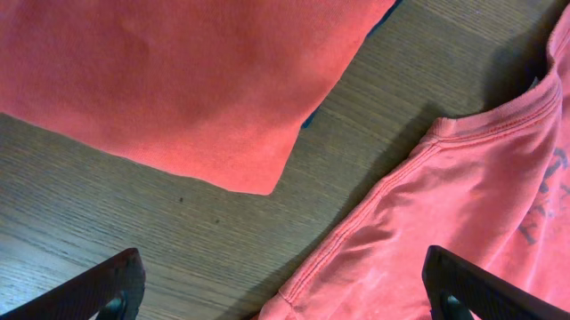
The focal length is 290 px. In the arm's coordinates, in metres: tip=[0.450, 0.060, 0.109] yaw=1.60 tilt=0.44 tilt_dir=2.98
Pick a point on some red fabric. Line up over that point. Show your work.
Red fabric: at (183, 83)
Spot straight below the gripper: (269, 202)
Gap right in the image ≈ -0.041 m
Gap up in the image ≈ 0.065 m
Image right, in the arm's axes = (cos(yaw), sin(yaw)) = (cos(1.60), sin(1.60)) = (-0.029, 1.000)
Image up, in the arm's axes = (-sin(yaw), cos(yaw)) = (-1.000, -0.029)
Move = gap right · image right + gap up · image up = -0.041 · (-0.029, 1.000) + 0.065 · (-1.000, -0.029) = (-0.064, -0.043) m
Goal = tip + move = (0.450, 0.060) + (-0.064, -0.043) = (0.386, 0.017) m
Length of the move = √((-0.064)² + (-0.043)²) = 0.077 m
Lined up before the move (within 0.02 m)? 0.077 ≥ 0.02, so no
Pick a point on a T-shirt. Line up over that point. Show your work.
T-shirt: at (474, 198)
Spot straight below the gripper: (269, 202)
Gap right in the image ≈ 0.159 m
Gap up in the image ≈ 0.001 m
Image right, in the arm's axes = (cos(yaw), sin(yaw)) = (cos(1.60), sin(1.60)) = (-0.029, 1.000)
Image up, in the arm's axes = (-sin(yaw), cos(yaw)) = (-1.000, -0.029)
Move = gap right · image right + gap up · image up = 0.159 · (-0.029, 1.000) + 0.001 · (-1.000, -0.029) = (-0.006, 0.159) m
Goal = tip + move = (0.450, 0.060) + (-0.006, 0.159) = (0.444, 0.219) m
Length of the move = √((-0.006)² + 0.159²) = 0.159 m
Lined up before the move (within 0.02 m)? 0.159 ≥ 0.02, so no
